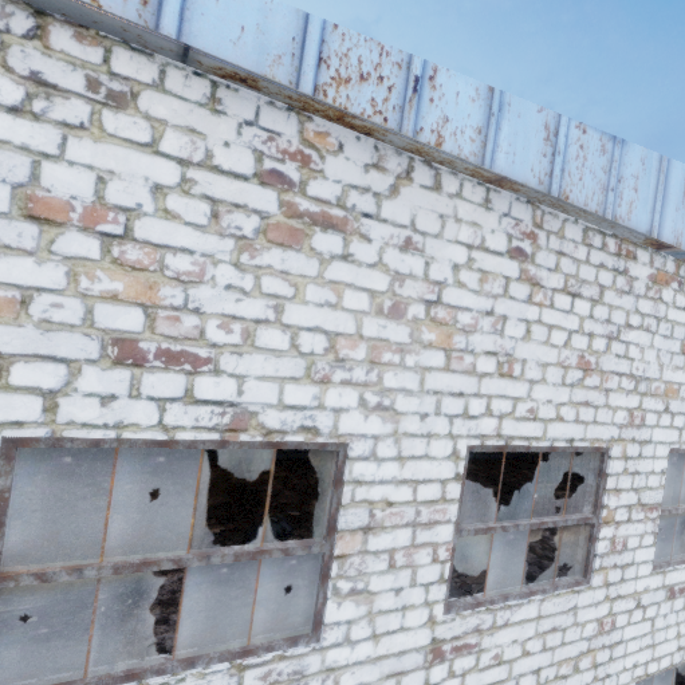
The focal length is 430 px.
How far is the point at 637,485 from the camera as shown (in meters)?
6.81

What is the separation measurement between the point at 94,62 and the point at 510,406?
5.43 meters

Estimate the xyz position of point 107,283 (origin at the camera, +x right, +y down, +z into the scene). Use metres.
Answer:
(-1.85, -0.47, 3.41)

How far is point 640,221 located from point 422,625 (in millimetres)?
5980

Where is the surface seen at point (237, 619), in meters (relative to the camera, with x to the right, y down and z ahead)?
(-1.51, 4.02, 6.28)

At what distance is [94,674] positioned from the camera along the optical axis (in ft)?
12.1

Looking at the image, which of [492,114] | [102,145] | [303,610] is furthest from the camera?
[303,610]

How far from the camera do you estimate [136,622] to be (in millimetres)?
5966

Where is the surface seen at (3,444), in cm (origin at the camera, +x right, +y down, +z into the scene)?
(-251, 75, 324)

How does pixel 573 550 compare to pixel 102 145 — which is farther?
pixel 573 550

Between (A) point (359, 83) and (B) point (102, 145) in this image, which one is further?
(A) point (359, 83)

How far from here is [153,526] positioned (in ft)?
28.5

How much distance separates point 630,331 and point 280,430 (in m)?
5.57

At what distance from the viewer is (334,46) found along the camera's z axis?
3.76 metres

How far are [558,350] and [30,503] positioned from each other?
10338 mm

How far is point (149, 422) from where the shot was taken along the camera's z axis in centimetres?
362

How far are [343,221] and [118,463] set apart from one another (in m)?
10.7

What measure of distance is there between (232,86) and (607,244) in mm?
5357

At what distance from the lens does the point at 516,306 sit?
536cm

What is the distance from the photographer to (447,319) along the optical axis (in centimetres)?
490

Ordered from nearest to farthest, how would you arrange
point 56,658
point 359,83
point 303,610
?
point 359,83 → point 56,658 → point 303,610

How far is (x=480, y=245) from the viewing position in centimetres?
503
